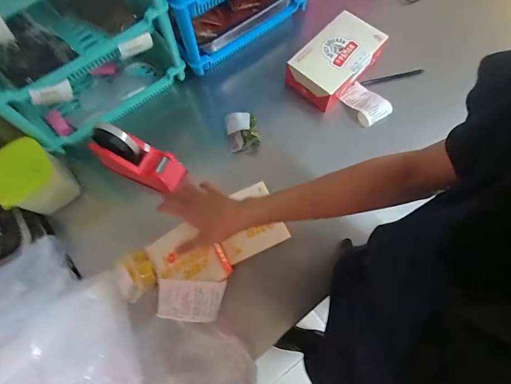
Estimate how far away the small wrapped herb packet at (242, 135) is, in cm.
61.9
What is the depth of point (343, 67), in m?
0.610
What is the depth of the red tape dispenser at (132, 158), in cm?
57.0
